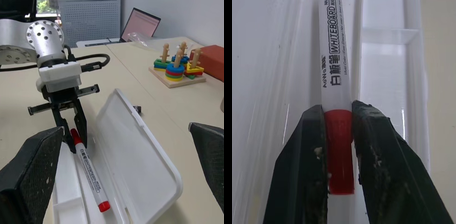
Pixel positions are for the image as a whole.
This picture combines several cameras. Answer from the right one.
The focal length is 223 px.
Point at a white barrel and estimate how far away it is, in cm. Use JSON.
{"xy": [333, 52], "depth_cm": 10.6}
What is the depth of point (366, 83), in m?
0.145
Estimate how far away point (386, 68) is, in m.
0.147
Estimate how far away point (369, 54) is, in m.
0.151
